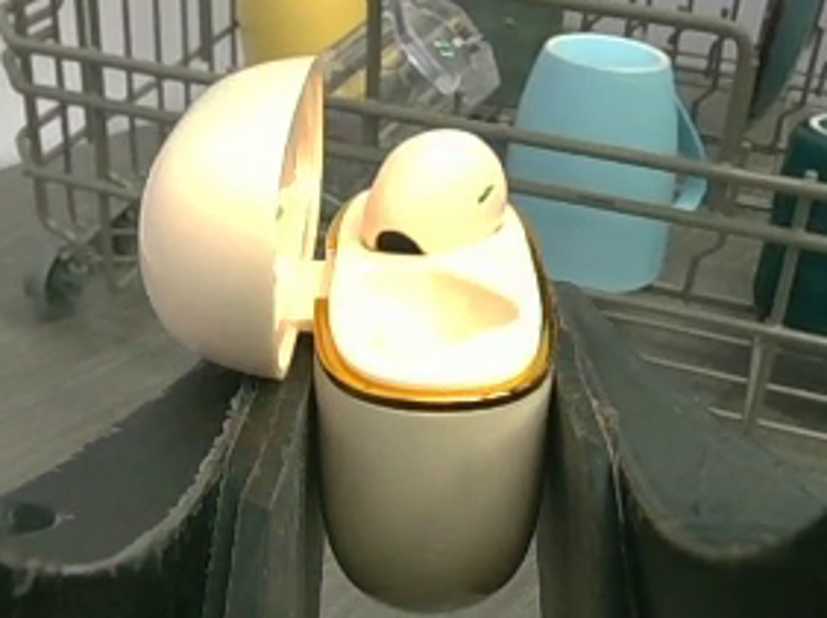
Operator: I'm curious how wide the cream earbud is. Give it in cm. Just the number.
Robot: 1.5
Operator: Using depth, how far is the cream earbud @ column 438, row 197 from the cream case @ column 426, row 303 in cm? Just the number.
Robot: 1.4
